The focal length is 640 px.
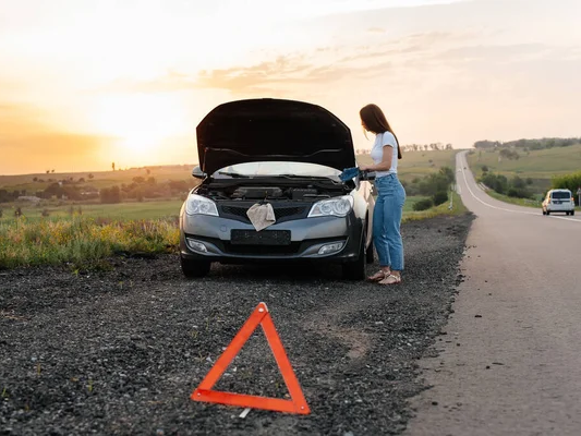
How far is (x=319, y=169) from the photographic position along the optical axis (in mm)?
9328

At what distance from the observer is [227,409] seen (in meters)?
3.67

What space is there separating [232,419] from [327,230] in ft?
15.4

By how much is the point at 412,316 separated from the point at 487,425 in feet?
9.73

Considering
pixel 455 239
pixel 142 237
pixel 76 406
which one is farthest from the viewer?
pixel 455 239

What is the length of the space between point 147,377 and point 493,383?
2288 mm

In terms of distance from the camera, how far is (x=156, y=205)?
3330 centimetres

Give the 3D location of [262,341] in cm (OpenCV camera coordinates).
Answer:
(-23, 102, 527)

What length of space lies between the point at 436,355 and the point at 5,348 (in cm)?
334

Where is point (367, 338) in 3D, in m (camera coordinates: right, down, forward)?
(0.67, 1.04, 5.53)

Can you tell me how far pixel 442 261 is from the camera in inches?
451

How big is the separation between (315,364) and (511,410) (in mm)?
1456

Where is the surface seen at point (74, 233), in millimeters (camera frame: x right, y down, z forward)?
(-3927, 287, 11610)

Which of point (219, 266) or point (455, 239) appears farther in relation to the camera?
point (455, 239)

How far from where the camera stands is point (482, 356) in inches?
194

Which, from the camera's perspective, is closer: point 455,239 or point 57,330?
point 57,330

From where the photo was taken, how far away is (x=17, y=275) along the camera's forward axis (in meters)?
8.82

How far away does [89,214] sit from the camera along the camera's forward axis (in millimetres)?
14553

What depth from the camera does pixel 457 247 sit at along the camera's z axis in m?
14.6

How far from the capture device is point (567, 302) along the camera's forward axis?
287 inches

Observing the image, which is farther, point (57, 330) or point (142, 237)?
point (142, 237)

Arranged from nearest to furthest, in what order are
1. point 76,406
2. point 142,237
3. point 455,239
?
point 76,406
point 142,237
point 455,239

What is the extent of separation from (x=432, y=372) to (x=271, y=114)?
5.52 metres
